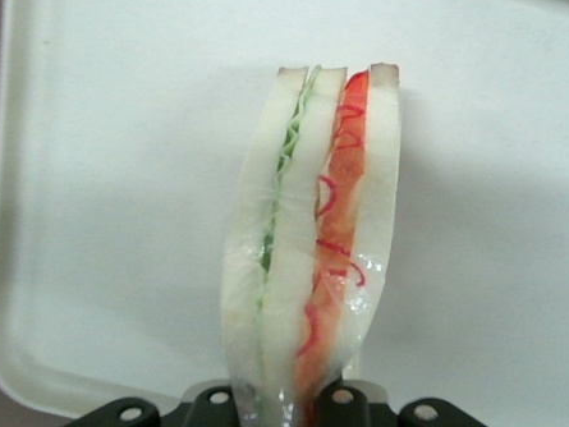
[request] Please verify whether the lens is less than 300 mm from the point at (324, 384). Return a boolean.
[reply] True
[request] Quick sanity check: the sandwich @ (311, 256) more than 80 mm out from the camera? Return a boolean. Write "unknown" for anything that's not in the picture.
[reply] True
